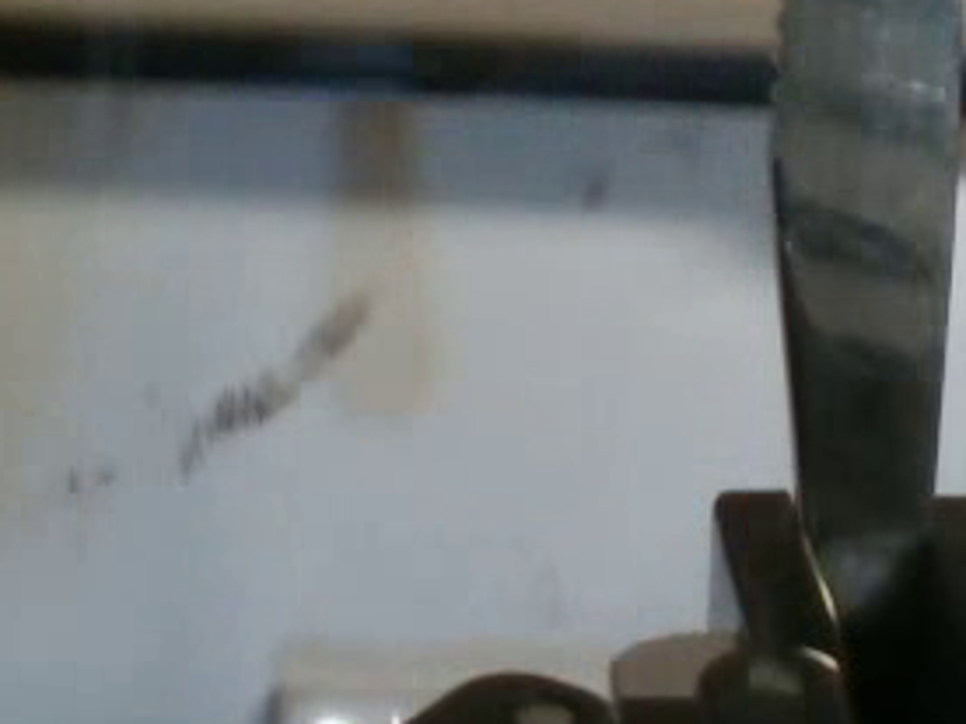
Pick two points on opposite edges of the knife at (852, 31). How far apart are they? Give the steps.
Real size ~ 1.4 cm
Endpoints: (783, 30), (962, 34)
Size in the image = sqrt((962 - 783)**2 + (34 - 30)**2) = 179 px
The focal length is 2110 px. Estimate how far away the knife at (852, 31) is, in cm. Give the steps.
Depth = focal length * real size / size in the image = 2110 * 1.4 / 179 = 16.5 cm
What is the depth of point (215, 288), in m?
0.405
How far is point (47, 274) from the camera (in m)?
0.401
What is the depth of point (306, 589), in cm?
40.0
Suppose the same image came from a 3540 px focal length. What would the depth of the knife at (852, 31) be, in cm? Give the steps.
Depth = focal length * real size / size in the image = 3540 * 1.4 / 179 = 27.7 cm
